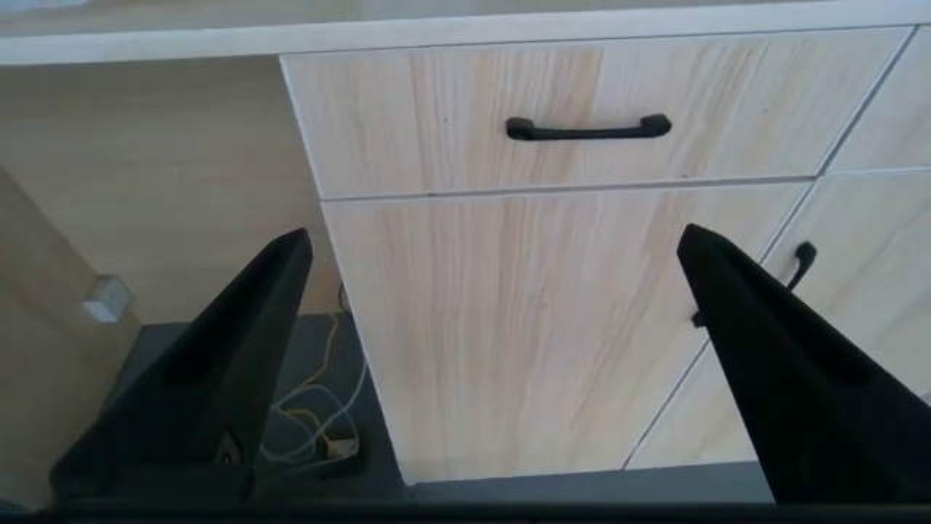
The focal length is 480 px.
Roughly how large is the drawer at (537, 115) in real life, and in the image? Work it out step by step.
Physical size ≈ 46.3 cm
Opposite edges: (303, 126), (860, 100)
Apparent size = √((860 − 303)² + (126 − 100)²) = 558 px
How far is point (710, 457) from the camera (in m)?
1.035
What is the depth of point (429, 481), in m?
1.040
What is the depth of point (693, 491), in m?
1.006
